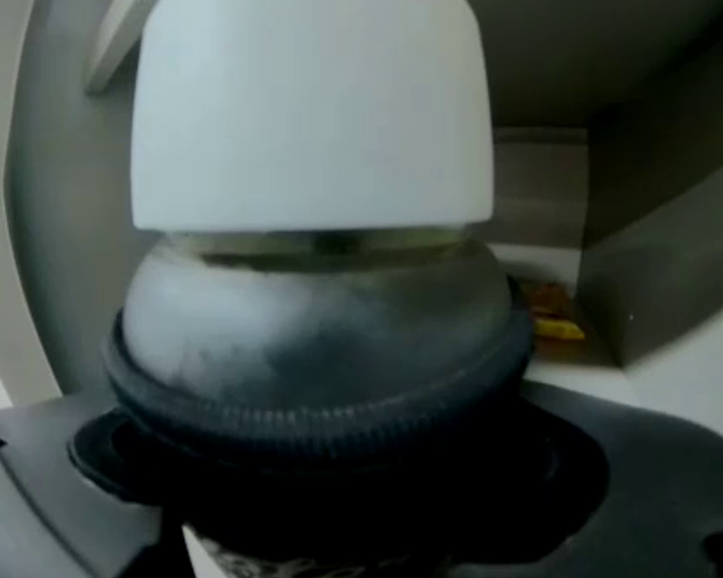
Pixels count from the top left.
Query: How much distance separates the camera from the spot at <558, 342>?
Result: 21 centimeters
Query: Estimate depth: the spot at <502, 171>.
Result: 30 centimeters
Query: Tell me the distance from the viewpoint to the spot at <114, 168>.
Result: 9 centimeters
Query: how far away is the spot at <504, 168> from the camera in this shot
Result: 29 centimeters
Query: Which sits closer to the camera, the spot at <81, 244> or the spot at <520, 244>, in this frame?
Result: The spot at <81, 244>
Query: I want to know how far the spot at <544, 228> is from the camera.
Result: 30 centimeters
